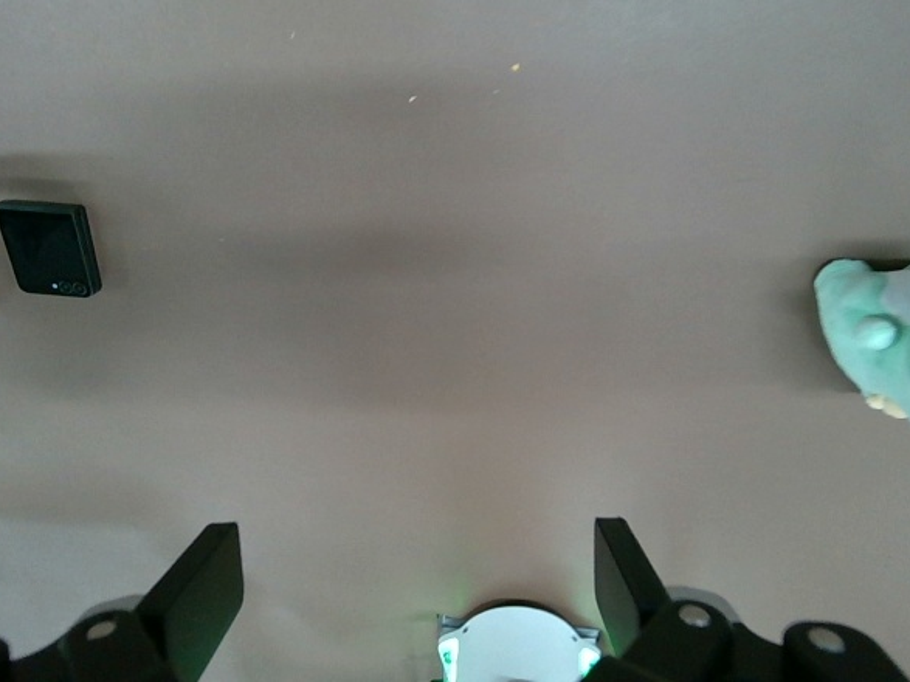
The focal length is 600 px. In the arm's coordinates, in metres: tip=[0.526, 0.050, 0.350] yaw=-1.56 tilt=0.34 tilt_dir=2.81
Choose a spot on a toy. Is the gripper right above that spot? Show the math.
Toy: pixel (898, 340)
Where the gripper would land: (491, 203)
Error right in the image ≈ 0.279 m
Error up in the image ≈ -0.063 m
Image right, in the arm's axes = (cos(yaw), sin(yaw)) = (cos(-1.56), sin(-1.56)) = (0.011, -1.000)
Image up, in the arm's axes = (-sin(yaw), cos(yaw)) = (1.000, 0.011)
Move = error right × image right + error up × image up = 0.279 × (0.011, -1.000) + (-0.063) × (1.000, 0.011) = (-0.060, -0.280) m
Goal = tip + move = (0.526, 0.050) + (-0.060, -0.280) = (0.466, -0.230) m
Length of the move = √((-0.060)² + (-0.280)²) = 0.286 m
Lined up (within 0.02 m)? 0.286 ≥ 0.02, so no
